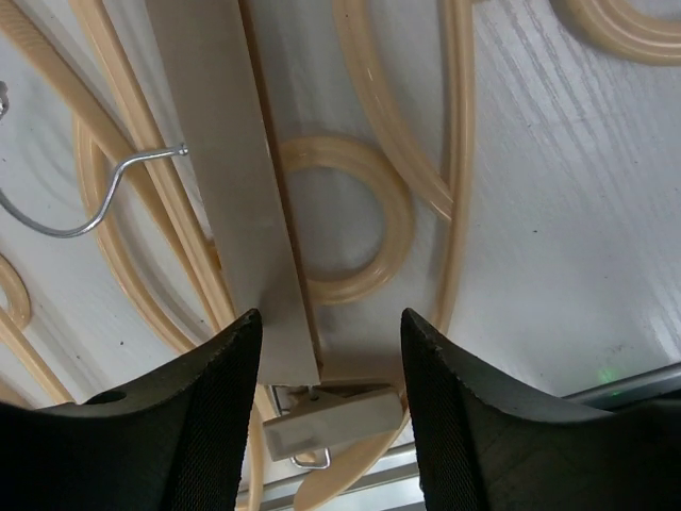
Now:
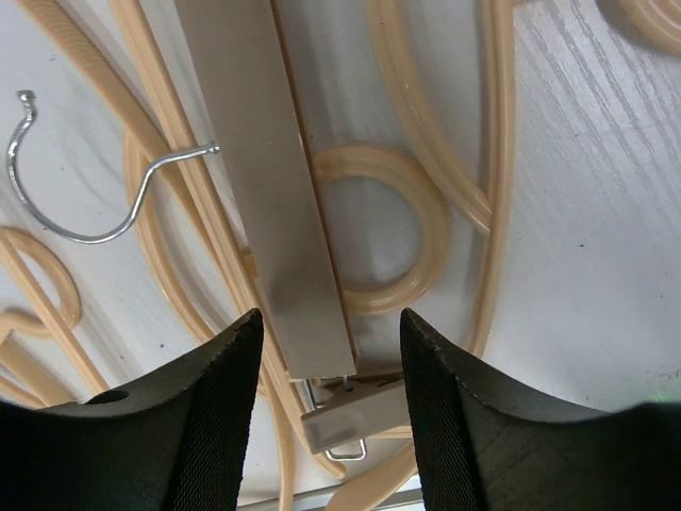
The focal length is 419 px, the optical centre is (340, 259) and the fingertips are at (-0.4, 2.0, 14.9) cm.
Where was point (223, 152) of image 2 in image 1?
[192, 154]
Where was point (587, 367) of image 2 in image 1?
[542, 345]
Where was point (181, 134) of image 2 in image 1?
[146, 133]
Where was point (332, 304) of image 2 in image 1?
[295, 298]
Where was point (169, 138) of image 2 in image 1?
[133, 137]
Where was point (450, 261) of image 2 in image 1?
[414, 249]
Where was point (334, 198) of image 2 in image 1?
[299, 188]
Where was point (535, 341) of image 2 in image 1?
[494, 323]
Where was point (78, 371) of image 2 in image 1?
[30, 372]
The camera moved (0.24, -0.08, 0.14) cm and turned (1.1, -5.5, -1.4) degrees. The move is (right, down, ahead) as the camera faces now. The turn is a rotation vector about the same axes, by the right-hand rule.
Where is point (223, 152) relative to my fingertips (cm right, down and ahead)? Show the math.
In image 1: (192, 154)
Lens distortion: too large to triangulate
Depth by eye ≈ 13.2 cm
Right of the camera = (x − centre x) × depth / focal length = (223 − 340) × 13.2 / 419 = -3.7 cm
Down from the camera = (y − centre y) × depth / focal length = (152 − 259) × 13.2 / 419 = -3.4 cm
Offset = (right, down, depth) − fingertips = (-3.7, -3.4, 13.2) − (-0.4, 2.0, 14.9) = (-3.3, -5.4, -1.7) cm
Between the fingers? no
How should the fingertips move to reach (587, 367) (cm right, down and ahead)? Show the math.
In image 1: (542, 345)
Lens distortion: small
With the camera's turn undone = (542, 345) rotated by (-1.1, 5.5, 1.4) degrees = (593, 364)
Disparity in x = 593 − 587 = 6 px, too small to triangulate
Depth by eye ≈ 15.5 cm
Right of the camera ≈ 9.3 cm
Down from the camera ≈ 4.1 cm
Offset = (right, down, depth) − fingertips = (9.3, 4.1, 15.5) − (-0.4, 2.0, 14.9) = (9.7, 2.1, 0.6) cm
Between the fingers? no
